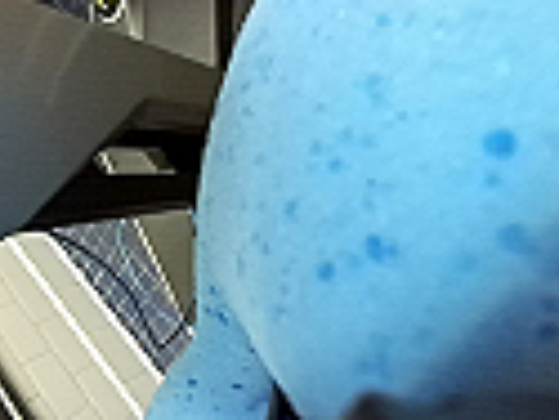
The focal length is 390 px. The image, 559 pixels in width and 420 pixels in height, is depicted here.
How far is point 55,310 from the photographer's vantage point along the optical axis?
991mm

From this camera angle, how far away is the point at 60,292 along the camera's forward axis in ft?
3.356

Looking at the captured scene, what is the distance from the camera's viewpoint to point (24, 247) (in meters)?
1.012

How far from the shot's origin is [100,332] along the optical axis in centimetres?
99.2

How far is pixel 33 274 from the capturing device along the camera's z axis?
100.1cm

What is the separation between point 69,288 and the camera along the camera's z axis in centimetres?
104.4

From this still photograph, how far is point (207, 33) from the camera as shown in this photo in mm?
479

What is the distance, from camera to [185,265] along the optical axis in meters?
0.496

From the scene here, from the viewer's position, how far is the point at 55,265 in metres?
1.044
